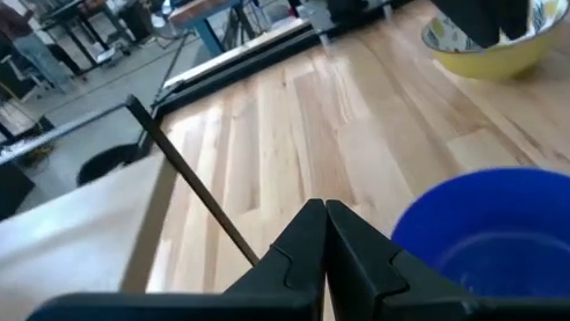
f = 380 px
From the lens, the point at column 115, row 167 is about 540 mm away.
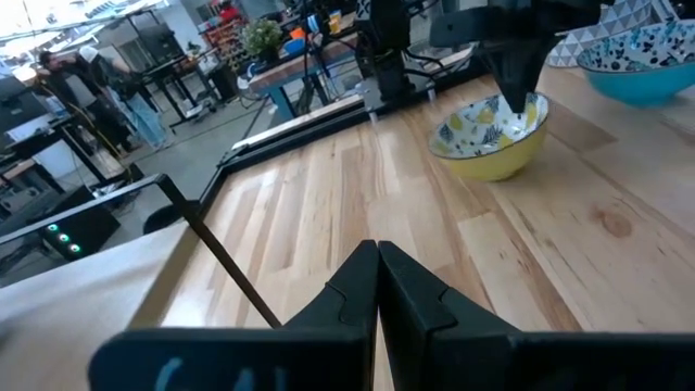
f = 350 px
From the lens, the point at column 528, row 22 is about 321 mm away.
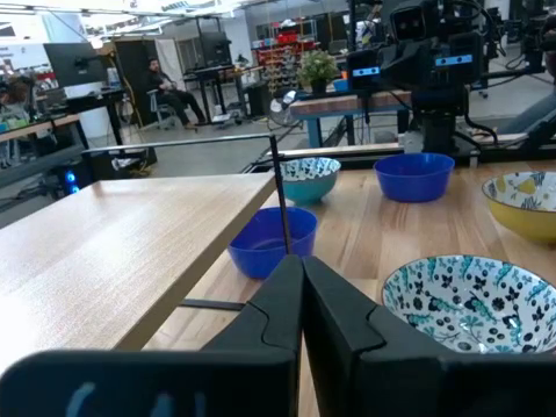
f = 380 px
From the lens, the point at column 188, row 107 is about 4734 mm away.
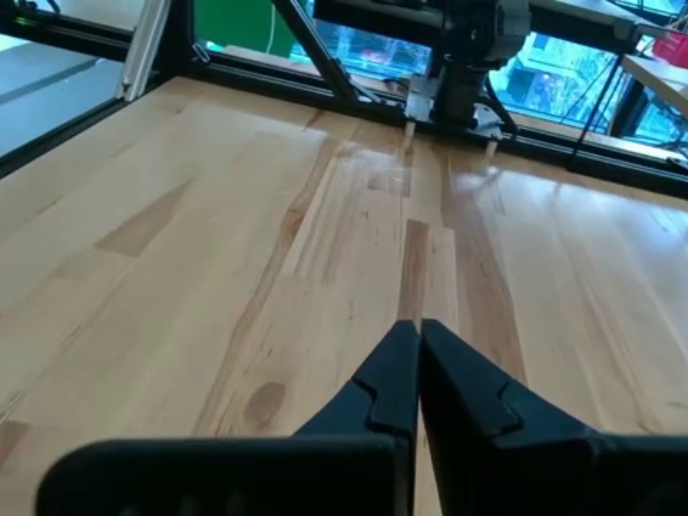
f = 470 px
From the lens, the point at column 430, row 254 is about 385 mm away.
